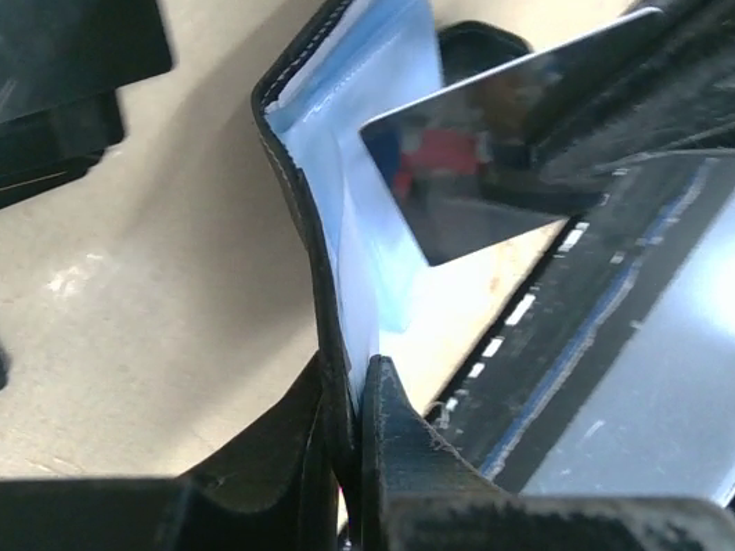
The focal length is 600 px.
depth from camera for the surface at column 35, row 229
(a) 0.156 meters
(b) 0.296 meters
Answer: (a)
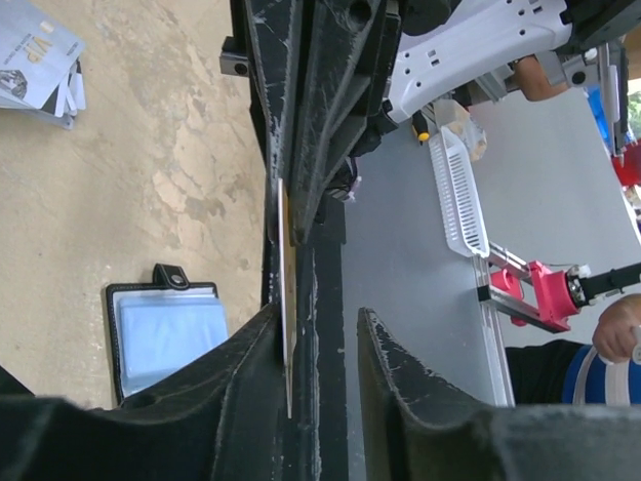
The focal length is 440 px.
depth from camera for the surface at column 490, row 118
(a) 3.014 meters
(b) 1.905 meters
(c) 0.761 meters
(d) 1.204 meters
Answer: (a)
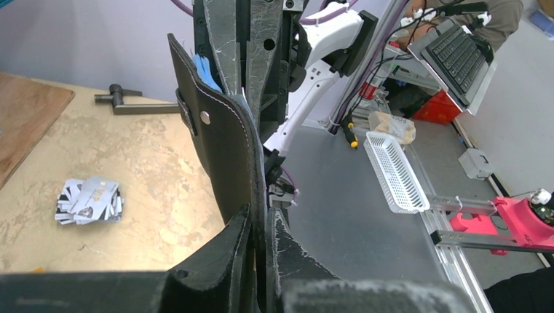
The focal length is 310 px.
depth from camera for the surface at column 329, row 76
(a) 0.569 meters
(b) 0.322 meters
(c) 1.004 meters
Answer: (a)
